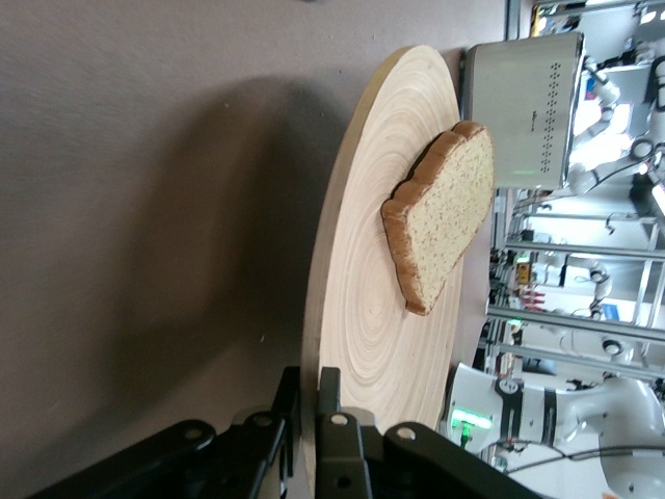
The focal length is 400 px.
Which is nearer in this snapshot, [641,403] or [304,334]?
[304,334]

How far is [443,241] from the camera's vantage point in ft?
0.935

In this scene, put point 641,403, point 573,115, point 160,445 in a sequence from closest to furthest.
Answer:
1. point 160,445
2. point 573,115
3. point 641,403

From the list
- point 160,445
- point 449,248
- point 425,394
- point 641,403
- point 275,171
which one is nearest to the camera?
point 160,445

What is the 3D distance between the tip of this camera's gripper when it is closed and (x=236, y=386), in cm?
7.5

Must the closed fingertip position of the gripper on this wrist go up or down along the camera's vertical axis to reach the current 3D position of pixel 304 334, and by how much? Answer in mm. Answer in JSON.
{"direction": "up", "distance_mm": 34}

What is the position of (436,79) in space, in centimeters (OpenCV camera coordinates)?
(6.4, -11.1, 25.4)

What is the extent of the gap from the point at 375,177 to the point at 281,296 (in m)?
0.096

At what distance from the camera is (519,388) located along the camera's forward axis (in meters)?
0.841

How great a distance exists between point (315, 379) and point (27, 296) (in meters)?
0.096

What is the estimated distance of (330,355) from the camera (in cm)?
19.5

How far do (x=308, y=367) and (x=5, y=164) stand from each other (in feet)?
0.367

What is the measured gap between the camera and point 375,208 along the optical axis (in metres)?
0.226

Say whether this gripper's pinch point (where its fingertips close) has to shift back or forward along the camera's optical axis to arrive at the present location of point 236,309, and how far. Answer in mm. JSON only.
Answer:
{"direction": "forward", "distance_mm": 53}

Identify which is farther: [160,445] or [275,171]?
[275,171]

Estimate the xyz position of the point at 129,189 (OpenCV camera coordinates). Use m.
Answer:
(-0.080, -0.025, 0.154)

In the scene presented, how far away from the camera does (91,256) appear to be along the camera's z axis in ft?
0.470

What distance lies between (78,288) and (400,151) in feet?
0.579

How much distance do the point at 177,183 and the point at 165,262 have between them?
0.035 meters

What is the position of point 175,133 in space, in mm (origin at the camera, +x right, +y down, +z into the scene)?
(-69, -51, 171)

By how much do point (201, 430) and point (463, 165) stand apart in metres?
0.239

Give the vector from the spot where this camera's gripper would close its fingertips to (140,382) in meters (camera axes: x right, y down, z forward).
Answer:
(-0.071, -0.009, 0.003)

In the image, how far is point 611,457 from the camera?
706 millimetres

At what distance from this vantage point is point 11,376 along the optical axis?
0.124 m

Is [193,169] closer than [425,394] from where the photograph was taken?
Yes

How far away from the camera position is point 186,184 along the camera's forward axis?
18.0 centimetres

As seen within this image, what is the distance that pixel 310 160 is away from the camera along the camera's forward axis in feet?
0.894
